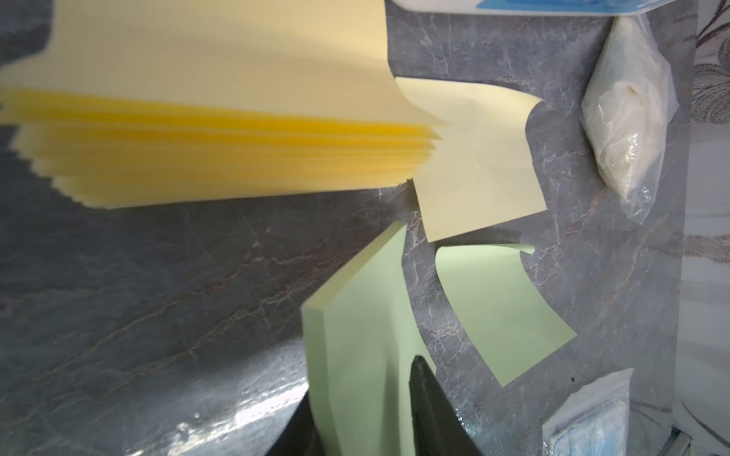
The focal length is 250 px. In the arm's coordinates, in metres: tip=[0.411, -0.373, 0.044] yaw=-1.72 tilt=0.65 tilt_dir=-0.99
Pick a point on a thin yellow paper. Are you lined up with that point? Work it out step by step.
Thin yellow paper: pixel (477, 186)
Going straight down, the gripper lands at: (344, 341)
Gap right in the image: about 0.079 m
Gap up in the image: about 0.068 m
Image right, in the arm's axes = (cos(yaw), sin(yaw)) = (cos(-1.72), sin(-1.72)) = (-0.149, -0.989)
Image up, in the arm's axes = (-sin(yaw), cos(yaw)) = (0.989, -0.149)
Move = gap right * image right + gap up * image up = 0.079 * (-0.149, -0.989) + 0.068 * (0.989, -0.149) = (0.055, -0.088) m
New position = tip + move = (0.411, -0.373) + (0.055, -0.088) = (0.466, -0.461) m
Length of the move = sqrt(0.055^2 + (-0.088)^2) = 0.104 m
Lined up (within 0.02 m)? 0.104 >= 0.02, so no
